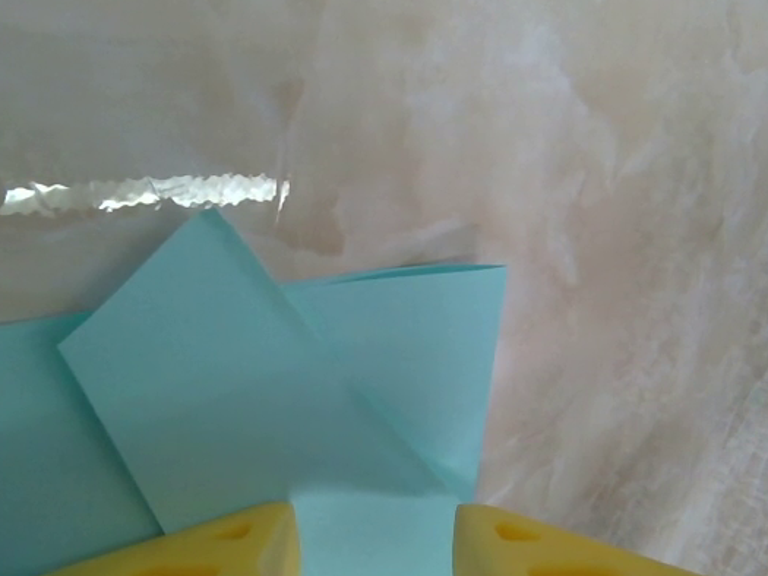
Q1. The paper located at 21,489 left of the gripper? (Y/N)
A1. Y

